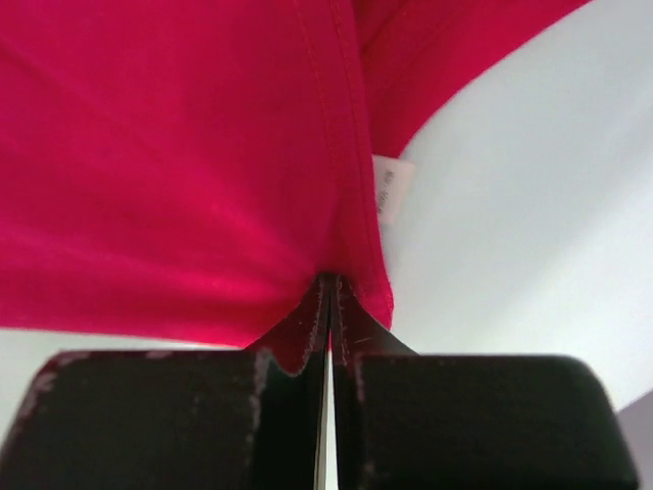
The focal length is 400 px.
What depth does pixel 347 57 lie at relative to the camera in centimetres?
11.8

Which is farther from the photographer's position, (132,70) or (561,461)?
(132,70)

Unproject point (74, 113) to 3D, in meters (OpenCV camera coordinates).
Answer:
(-0.080, -0.042, 0.124)

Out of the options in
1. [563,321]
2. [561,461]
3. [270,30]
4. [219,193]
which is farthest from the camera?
[563,321]

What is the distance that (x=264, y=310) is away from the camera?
0.160m

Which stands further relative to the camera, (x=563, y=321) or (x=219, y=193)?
(x=563, y=321)

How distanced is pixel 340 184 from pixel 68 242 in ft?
0.326

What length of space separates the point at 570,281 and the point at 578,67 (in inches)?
3.76

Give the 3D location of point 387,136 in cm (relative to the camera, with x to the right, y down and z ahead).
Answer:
(1.9, -3.8, 13.4)

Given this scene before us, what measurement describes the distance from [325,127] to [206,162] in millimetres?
42

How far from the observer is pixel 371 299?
16.1 centimetres

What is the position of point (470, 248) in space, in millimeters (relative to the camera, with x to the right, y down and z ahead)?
(55, 0, 156)

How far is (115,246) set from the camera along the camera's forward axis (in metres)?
0.145

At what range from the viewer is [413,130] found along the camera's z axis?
0.430 ft

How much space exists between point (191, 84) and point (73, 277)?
86mm

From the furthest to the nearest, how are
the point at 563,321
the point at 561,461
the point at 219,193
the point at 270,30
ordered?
the point at 563,321 > the point at 219,193 > the point at 270,30 > the point at 561,461

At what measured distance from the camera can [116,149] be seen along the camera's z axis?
13.1 centimetres

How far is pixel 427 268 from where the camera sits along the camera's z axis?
162 mm

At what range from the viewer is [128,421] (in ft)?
0.112

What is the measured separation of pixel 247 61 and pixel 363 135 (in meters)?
0.042

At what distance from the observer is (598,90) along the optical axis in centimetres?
12.0

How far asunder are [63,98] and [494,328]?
0.635 ft

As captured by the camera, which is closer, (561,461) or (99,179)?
(561,461)
